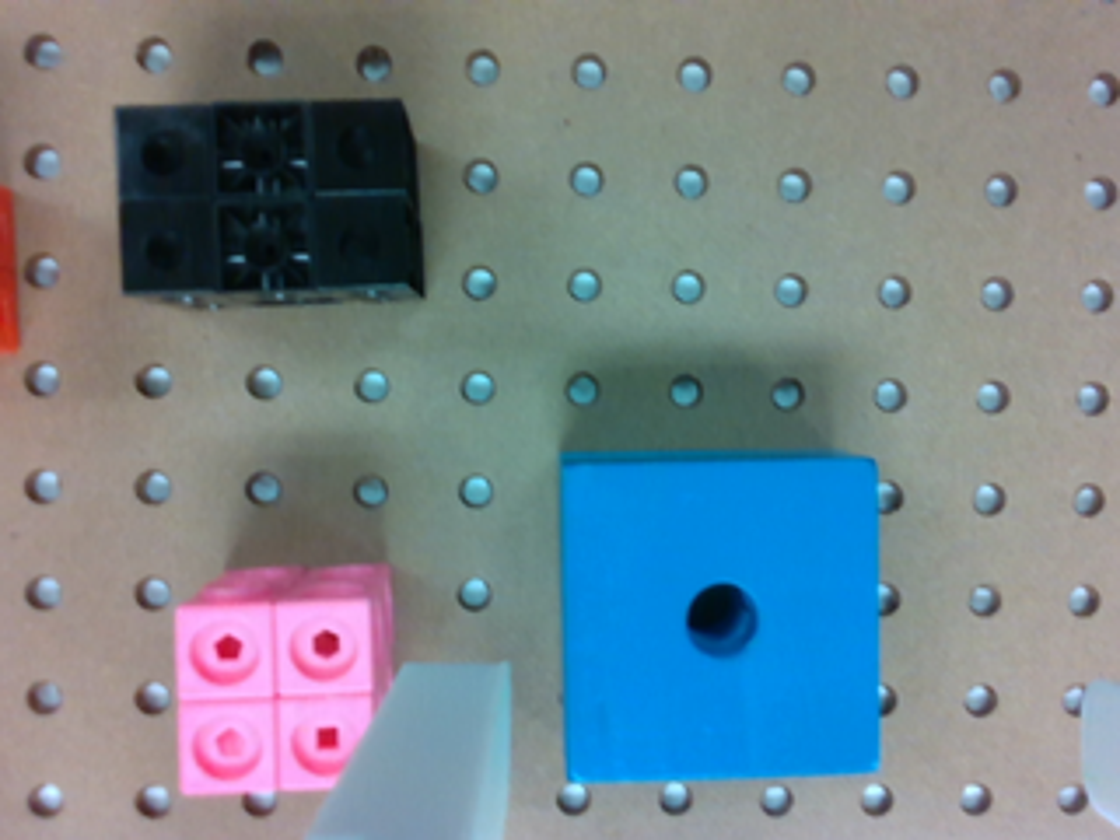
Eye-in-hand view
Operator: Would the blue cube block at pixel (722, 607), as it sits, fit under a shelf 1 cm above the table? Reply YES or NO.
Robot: NO
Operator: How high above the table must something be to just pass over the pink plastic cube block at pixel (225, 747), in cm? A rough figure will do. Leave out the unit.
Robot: 4
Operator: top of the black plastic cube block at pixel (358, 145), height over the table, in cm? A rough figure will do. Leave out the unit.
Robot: 4
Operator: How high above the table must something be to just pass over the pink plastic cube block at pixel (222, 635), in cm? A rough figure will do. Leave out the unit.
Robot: 4
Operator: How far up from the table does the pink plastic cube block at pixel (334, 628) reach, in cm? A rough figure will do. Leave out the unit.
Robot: 4
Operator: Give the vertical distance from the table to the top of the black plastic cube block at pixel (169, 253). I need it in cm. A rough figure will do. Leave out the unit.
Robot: 4
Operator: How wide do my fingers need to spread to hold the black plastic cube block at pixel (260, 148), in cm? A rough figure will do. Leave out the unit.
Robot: 2
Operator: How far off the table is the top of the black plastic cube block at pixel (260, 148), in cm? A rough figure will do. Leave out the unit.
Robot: 4
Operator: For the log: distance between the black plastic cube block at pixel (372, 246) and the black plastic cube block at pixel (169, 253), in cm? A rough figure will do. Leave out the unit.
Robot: 4
